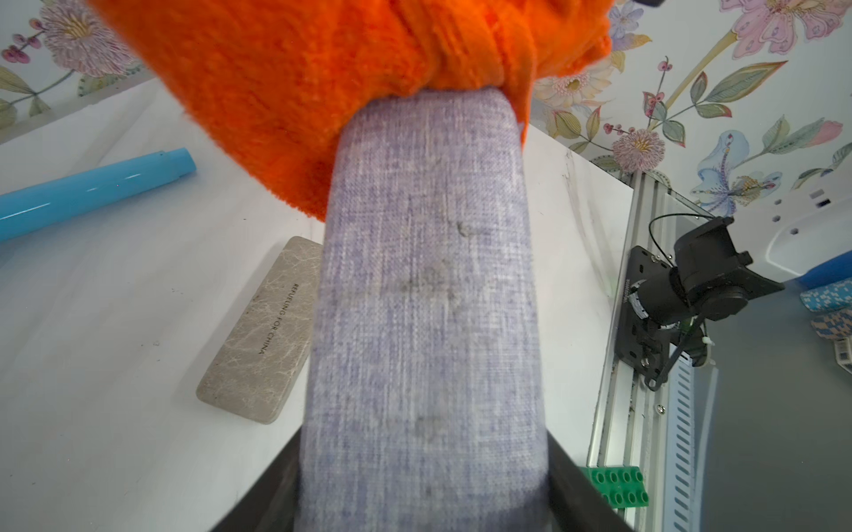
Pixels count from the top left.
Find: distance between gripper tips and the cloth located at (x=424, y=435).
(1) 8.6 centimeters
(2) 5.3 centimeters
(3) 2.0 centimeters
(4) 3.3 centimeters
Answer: 4
